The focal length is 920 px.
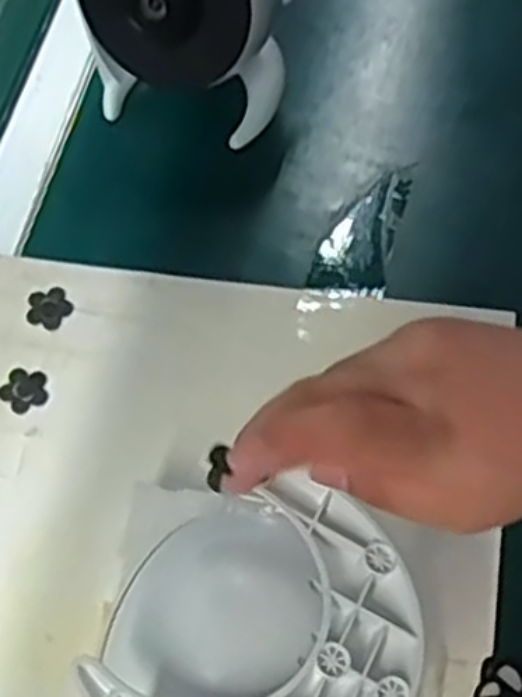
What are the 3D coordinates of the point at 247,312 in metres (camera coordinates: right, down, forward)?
(-0.008, -0.020, 0.525)

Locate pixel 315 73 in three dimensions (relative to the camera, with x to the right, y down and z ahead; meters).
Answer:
(0.035, -0.178, 0.606)

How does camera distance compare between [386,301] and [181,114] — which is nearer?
[386,301]

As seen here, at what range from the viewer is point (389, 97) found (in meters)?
0.589

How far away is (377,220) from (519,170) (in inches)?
3.68

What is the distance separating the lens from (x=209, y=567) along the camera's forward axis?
0.347 metres

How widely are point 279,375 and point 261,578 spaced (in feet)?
0.599

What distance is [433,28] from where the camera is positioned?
24.51 inches

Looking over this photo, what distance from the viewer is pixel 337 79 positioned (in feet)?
1.979

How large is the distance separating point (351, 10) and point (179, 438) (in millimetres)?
328

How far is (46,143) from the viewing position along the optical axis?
23.47 inches

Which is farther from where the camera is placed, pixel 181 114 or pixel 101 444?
pixel 181 114

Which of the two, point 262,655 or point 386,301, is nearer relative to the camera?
point 262,655

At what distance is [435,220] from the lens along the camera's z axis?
1.786ft

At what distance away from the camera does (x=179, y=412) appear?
501 mm

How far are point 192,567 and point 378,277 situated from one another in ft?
0.761

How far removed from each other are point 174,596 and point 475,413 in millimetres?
133

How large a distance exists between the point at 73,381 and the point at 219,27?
8.32 inches

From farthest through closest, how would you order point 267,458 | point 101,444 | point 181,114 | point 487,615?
point 181,114
point 101,444
point 487,615
point 267,458

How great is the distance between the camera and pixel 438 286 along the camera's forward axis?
20.42 inches

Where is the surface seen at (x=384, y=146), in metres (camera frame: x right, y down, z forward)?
(0.076, -0.124, 0.572)

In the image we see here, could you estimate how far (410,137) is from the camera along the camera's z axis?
0.574m

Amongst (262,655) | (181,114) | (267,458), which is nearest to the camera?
(267,458)
